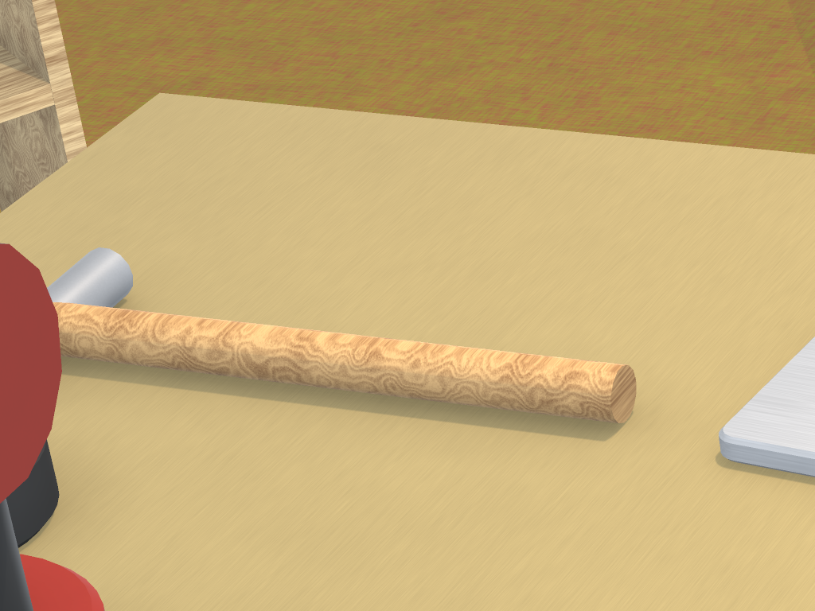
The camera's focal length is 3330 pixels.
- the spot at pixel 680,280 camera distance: 1.51 m
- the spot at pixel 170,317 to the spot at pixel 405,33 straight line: 2.49 m
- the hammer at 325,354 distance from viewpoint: 1.45 m
